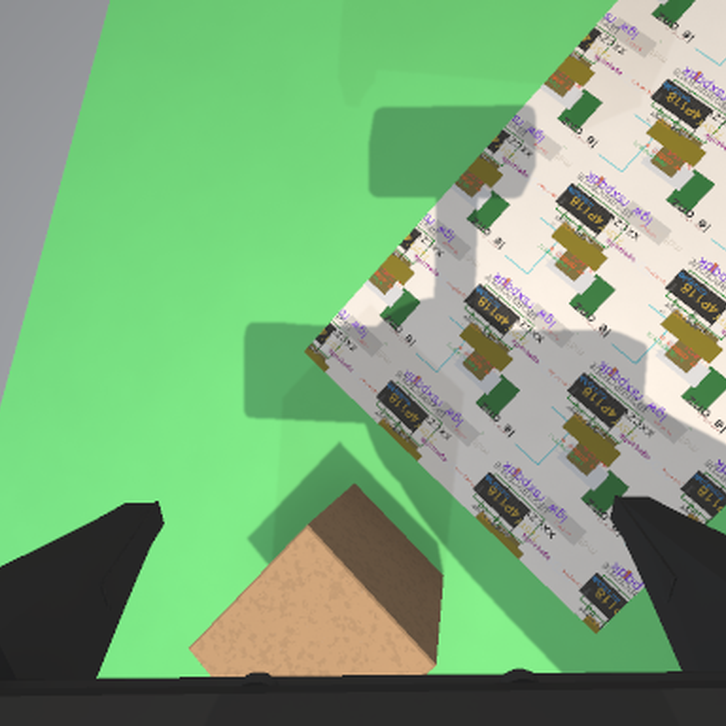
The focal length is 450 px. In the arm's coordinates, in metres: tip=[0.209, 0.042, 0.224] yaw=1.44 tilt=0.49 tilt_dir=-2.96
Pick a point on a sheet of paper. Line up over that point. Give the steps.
Sheet of paper: pixel (628, 286)
Going straight down, the gripper lands at: (427, 443)
Gap right in the image ≈ 0.105 m
Gap up in the image ≈ 0.080 m
Image right, in the arm's axes = (cos(yaw), sin(yaw)) = (cos(1.44), sin(1.44)) = (0.130, 0.991)
Image up, in the arm's axes = (-sin(yaw), cos(yaw)) = (-0.991, 0.130)
Move = gap right × image right + gap up × image up = 0.105 × (0.130, 0.991) + 0.080 × (-0.991, 0.130) = (-0.066, 0.114) m
Target = tip + move = (0.209, 0.042) + (-0.066, 0.114) = (0.143, 0.156) m
Distance to move = √((-0.066)² + 0.114²) = 0.132 m
Lined up before moving (within 0.02 m)? 0.132 ≥ 0.02, so no
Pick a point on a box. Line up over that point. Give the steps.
Box: pixel (333, 604)
Going straight down, the gripper lands at: (427, 443)
Gap right in the image ≈ -0.030 m
Gap up in the image ≈ -0.050 m
Image right, in the arm's axes = (cos(yaw), sin(yaw)) = (cos(1.44), sin(1.44)) = (0.130, 0.991)
Image up, in the arm's axes = (-sin(yaw), cos(yaw)) = (-0.991, 0.130)
Move = gap right × image right + gap up × image up = -0.030 × (0.130, 0.991) + (-0.050) × (-0.991, 0.130) = (0.046, -0.036) m
Target = tip + move = (0.209, 0.042) + (0.046, -0.036) = (0.255, 0.006) m
Distance to move = √(0.046² + (-0.036)²) = 0.058 m
Lined up before moving (within 0.02 m)? 0.058 ≥ 0.02, so no
